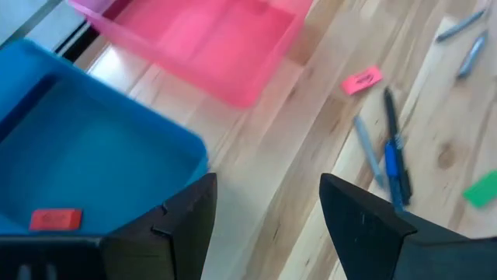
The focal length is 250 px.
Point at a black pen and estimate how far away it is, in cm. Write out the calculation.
Position in the image: (396, 138)
Edge pixels: (386, 89), (409, 203)
Apparent size = √((409 − 386)² + (203 − 89)²) = 116 px
True size ≈ 14.0 cm
Depth = focal length × true size ÷ apparent size = 250 × 14.0 ÷ 116 = 30.2 cm
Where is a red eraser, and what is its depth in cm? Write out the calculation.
Position in the image: (49, 218)
Edge pixels: (31, 219), (81, 219)
Apparent size = 81 − 31 = 50 px
True size ≈ 5.1 cm
Depth = focal length × true size ÷ apparent size = 250 × 5.1 ÷ 50 = 25.5 cm
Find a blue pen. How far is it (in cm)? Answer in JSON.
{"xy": [390, 159], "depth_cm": 28.3}
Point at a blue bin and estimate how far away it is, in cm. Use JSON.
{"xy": [101, 159], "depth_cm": 29.6}
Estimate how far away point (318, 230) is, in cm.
26.8
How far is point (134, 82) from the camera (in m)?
0.328
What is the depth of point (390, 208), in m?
0.073
